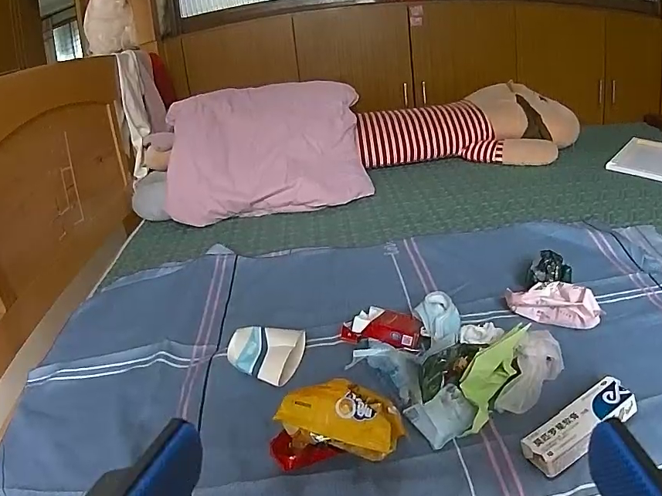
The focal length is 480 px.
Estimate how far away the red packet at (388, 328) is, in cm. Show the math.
Actual size ≈ 10.4 cm
Endpoints: (344, 322), (422, 334)
Apparent size = √((422 - 344)² + (334 - 322)²) = 79 px
Distance from the camera = focal length × actual size / apparent size = 480 × 10.4 / 79 = 63.2 cm
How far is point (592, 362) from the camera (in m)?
0.562
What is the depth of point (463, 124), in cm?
129.0
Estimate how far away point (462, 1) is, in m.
1.414
